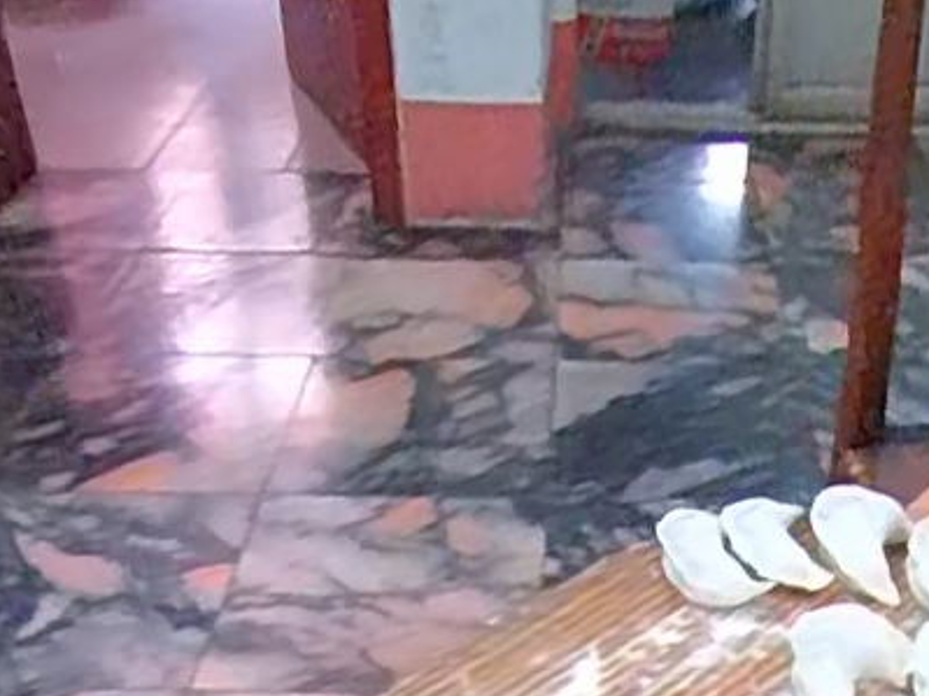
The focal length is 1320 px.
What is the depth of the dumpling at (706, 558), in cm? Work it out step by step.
Edges: (665, 513), (738, 606)
Actual size ≈ 4.7 cm
Size in pixels = √((738 − 665)² + (606 − 513)²) = 118 px
Depth = focal length × actual size / size in pixels = 1320 × 4.7 / 118 = 52.6 cm
